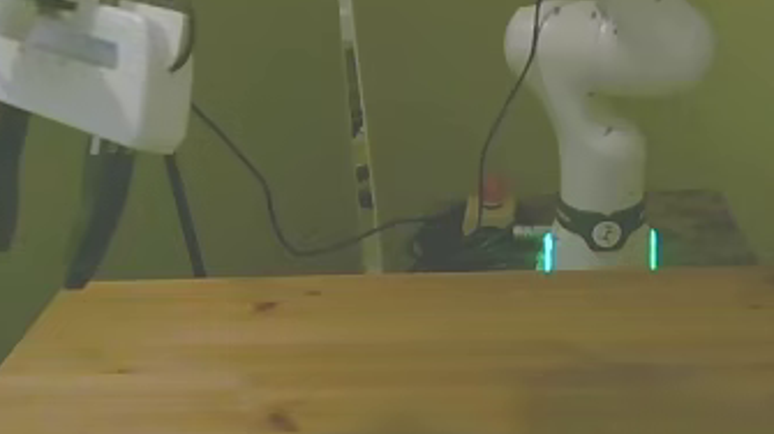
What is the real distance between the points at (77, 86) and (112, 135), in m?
0.042
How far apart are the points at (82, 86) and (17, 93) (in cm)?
6.4
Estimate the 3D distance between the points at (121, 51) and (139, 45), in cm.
1.5
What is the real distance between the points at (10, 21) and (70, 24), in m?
0.064
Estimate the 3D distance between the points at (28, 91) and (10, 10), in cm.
5.6
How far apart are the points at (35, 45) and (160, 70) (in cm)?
10.1
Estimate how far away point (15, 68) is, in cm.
55.9
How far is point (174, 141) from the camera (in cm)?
53.0
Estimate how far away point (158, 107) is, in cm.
51.2
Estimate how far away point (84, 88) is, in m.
0.525
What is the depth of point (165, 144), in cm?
52.6
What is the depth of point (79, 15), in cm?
52.3
